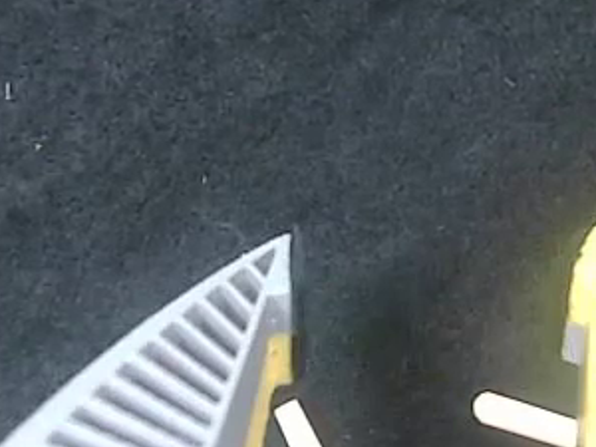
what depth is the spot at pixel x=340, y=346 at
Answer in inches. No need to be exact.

6 in

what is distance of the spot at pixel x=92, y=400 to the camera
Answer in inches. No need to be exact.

4 in

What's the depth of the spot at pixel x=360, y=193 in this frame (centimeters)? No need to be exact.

17 cm

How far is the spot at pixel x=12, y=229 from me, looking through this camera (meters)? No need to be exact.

0.16 m

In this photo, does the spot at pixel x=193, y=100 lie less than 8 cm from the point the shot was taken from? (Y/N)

N

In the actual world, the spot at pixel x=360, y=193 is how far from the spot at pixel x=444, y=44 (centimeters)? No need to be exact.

3 cm

